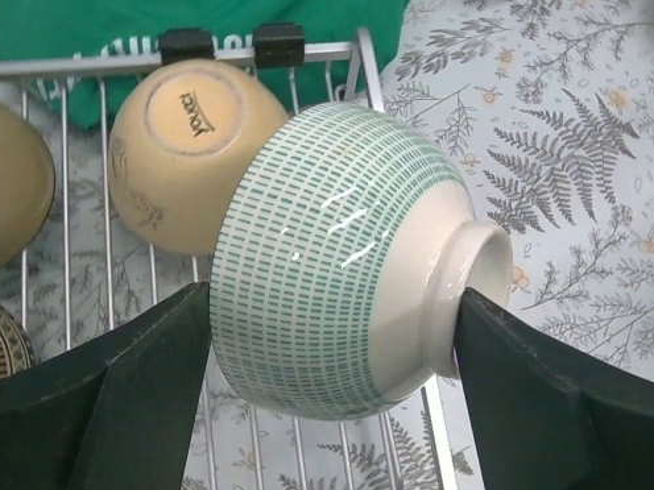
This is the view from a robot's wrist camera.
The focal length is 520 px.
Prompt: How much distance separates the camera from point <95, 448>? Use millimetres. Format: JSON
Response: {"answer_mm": 79}

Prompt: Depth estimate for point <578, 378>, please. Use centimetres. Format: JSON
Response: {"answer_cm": 8}

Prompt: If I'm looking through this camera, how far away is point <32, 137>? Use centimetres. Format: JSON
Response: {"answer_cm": 29}

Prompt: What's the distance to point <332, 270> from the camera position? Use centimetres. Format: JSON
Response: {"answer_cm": 13}

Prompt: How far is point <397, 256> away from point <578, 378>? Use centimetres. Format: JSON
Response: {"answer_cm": 6}

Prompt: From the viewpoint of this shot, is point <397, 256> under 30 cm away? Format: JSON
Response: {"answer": true}

